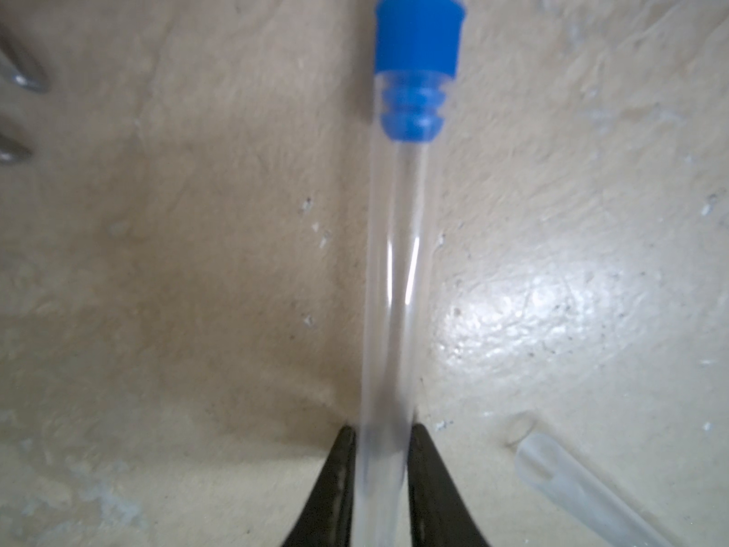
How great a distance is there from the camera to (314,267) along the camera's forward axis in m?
0.078

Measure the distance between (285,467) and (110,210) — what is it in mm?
83

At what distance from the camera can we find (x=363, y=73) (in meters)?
0.064

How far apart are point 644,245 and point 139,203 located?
0.126m

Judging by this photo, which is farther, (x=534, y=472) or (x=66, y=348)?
(x=534, y=472)

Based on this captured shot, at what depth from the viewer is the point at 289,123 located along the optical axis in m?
0.067

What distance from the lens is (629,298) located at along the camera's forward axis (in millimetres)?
83

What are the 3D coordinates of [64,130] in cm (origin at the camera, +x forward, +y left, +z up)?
(6.7, 6.2, 2.8)

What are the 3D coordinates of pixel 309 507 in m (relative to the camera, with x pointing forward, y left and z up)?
(0.066, 0.011, -0.046)

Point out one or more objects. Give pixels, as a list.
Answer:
- blue stopper (417, 70)
- clear test tube (393, 283)

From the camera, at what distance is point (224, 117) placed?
0.066m

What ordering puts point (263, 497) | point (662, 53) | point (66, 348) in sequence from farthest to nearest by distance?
point (263, 497), point (66, 348), point (662, 53)

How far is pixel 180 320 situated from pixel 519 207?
3.55 inches

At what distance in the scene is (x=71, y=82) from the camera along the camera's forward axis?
0.210ft

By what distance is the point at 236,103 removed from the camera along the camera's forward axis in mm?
65

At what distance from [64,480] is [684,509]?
221mm

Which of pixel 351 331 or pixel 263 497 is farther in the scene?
pixel 263 497

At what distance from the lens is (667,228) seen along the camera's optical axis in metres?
0.076
